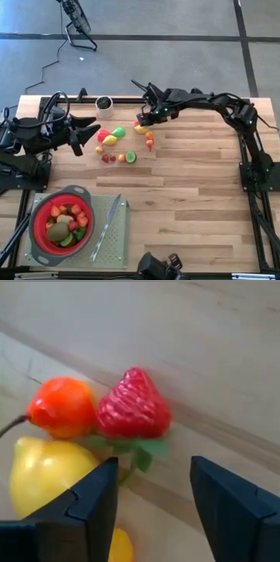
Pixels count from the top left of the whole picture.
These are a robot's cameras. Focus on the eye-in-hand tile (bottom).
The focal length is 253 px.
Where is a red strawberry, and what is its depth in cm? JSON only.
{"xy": [134, 407], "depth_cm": 10.3}
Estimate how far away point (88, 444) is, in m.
0.13
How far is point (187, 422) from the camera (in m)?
0.12
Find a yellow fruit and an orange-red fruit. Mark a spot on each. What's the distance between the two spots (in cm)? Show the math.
Yellow fruit: pixel (48, 472), depth ≈ 10.9 cm
Orange-red fruit: pixel (61, 407), depth ≈ 11.4 cm
Gap in the image plane ≈ 2.9 cm
Depth gap = 11.4 - 10.9 = 0.5 cm
Total distance = √(gap in the image plane² + depth gap²) = √(2.9² + 0.5²) = 2.9 cm
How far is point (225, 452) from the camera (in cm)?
11.6
